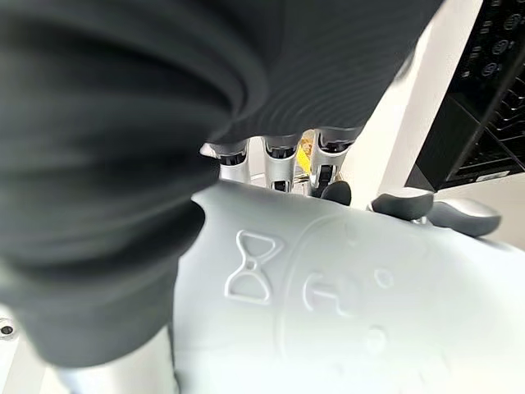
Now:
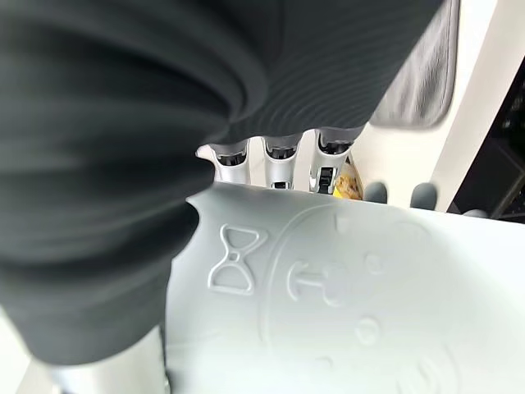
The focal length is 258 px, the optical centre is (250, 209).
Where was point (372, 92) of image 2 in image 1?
on the gripper
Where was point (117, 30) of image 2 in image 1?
on the gripper
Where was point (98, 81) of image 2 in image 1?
on the gripper
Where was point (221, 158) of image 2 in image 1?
on the gripper
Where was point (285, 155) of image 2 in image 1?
on the gripper
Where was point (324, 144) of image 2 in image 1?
on the gripper
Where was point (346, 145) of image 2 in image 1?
on the gripper
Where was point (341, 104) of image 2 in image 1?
on the gripper
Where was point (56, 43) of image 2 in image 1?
on the gripper
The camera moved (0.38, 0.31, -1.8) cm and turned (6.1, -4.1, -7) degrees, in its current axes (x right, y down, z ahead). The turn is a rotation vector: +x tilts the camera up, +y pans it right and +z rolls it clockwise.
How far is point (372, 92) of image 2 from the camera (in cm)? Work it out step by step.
In image 1: it moves with the camera, so can't triangulate
Estimated depth ≈ 8.0 cm
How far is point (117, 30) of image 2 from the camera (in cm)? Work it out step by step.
In image 1: it moves with the camera, so can't triangulate
Estimated depth ≈ 4.1 cm
